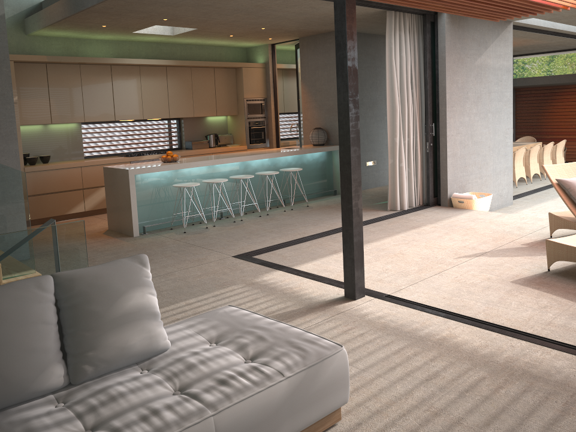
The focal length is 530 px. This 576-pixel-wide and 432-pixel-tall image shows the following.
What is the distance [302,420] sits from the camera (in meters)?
2.48

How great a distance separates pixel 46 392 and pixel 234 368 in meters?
0.80

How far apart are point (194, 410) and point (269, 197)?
671 centimetres

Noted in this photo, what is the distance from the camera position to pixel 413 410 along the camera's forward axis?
9.22 feet

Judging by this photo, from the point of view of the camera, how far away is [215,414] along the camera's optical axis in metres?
2.15

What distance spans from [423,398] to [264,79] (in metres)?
8.81

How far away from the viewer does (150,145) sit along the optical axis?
33.1 feet

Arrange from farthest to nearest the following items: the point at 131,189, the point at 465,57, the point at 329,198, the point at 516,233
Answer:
the point at 329,198, the point at 465,57, the point at 131,189, the point at 516,233

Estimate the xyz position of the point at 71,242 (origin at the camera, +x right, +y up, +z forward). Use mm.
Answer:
(-1237, -152, 3065)

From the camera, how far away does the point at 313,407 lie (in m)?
2.52

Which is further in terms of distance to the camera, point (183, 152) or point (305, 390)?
point (183, 152)

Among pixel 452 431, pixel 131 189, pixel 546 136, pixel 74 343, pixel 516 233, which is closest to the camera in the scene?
pixel 74 343

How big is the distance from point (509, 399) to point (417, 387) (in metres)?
0.47

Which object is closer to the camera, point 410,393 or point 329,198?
point 410,393

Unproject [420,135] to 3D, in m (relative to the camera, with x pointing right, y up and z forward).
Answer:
(2.05, 1.24, 8.12)

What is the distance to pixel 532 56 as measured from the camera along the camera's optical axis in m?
16.5

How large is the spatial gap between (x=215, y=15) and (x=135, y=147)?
356cm

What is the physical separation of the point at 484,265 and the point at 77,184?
6.31 m

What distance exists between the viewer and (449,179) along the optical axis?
8.12m

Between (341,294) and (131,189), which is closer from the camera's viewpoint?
(341,294)

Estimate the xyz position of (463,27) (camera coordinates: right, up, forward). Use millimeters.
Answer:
(2710, 2915, 7950)

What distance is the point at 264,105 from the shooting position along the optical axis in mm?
10850

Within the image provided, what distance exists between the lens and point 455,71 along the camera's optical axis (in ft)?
26.0
